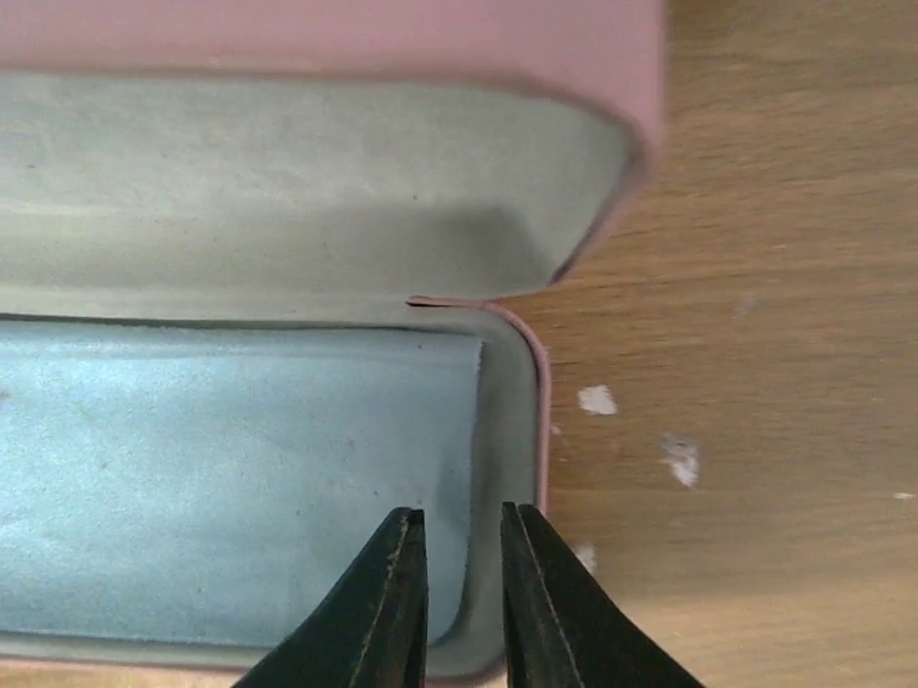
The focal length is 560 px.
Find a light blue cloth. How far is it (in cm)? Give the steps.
Position in the image: (198, 476)
Edges: (233, 643), (240, 331)
Size in the image = sqrt((240 - 233)^2 + (643 - 331)^2) = 312 px
True size ≈ 5.9 cm
Depth = focal length * true size / size in the image = 560 * 5.9 / 312 = 10.6 cm
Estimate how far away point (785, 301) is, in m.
0.109
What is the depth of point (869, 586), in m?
0.109
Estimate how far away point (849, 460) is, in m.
0.109
